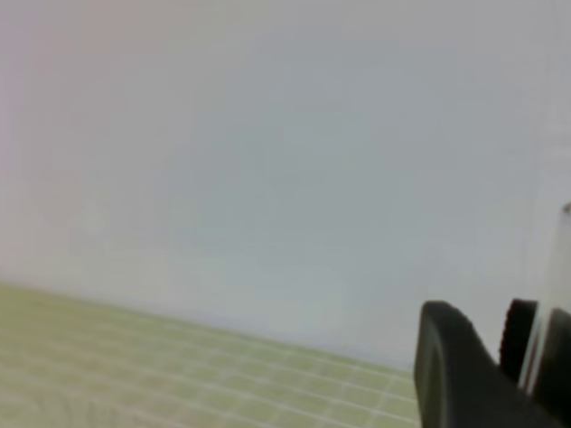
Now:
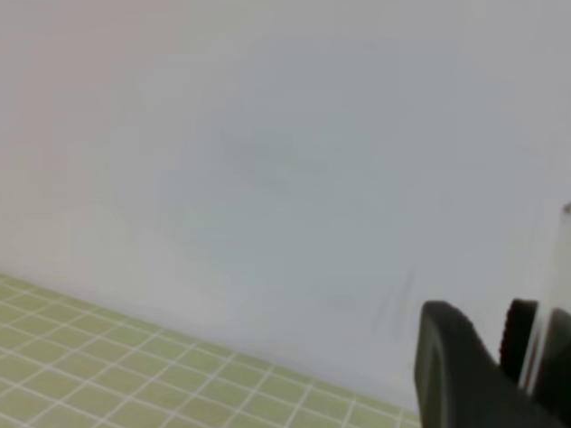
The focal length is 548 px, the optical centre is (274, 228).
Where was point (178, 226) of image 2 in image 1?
[239, 246]
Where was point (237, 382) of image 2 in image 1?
[299, 370]
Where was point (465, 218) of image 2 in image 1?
[473, 216]
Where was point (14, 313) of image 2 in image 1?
[118, 330]
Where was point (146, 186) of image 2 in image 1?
[210, 217]
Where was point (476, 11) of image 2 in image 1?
[458, 49]
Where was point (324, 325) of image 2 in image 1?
[368, 317]
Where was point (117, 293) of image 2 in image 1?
[196, 307]
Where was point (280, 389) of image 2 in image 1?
[336, 373]
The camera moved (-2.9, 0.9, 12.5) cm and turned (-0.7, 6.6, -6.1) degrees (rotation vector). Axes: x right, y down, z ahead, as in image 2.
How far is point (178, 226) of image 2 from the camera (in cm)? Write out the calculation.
Same point in image 1: (239, 246)
Lens distortion: small
With the camera's turn undone = (239, 246) rotated by (0.7, -6.6, 6.1) degrees = (174, 232)
Disparity in y = 232 - 226 = 6 px, too small to triangulate
Depth ≈ 63.7 cm
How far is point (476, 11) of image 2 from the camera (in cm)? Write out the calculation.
Same point in image 1: (458, 49)
Lens distortion: small
With the camera's turn undone = (458, 49) rotated by (0.7, -6.6, 6.1) degrees = (408, 64)
Disparity in x = 408 - 476 = -68 px
Pixels from centre = 408 - 274 = 134 px
Depth = (focal length · move right - pixels from centre · move ahead) / disparity = (548 · (-2.9) - 134 · 12.5) / (-68) = (-1589.2 - 1675) / (-68) = -3264.2 / (-68) = 48.0 cm
